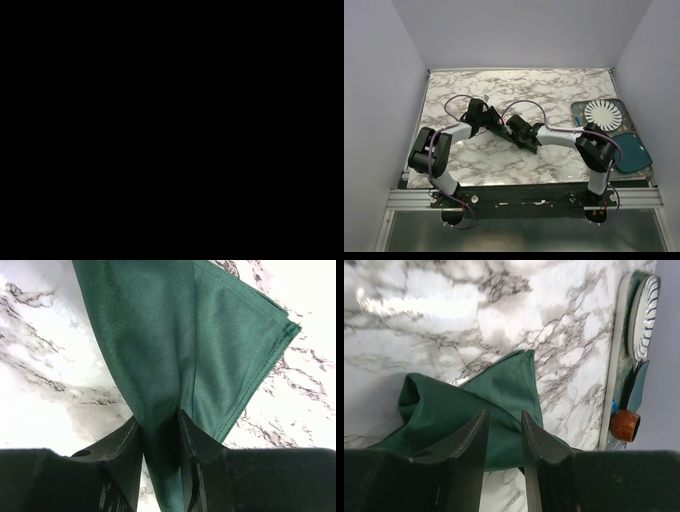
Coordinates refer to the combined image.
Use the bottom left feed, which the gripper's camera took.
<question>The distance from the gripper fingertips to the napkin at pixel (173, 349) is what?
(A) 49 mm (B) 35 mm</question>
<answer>A</answer>
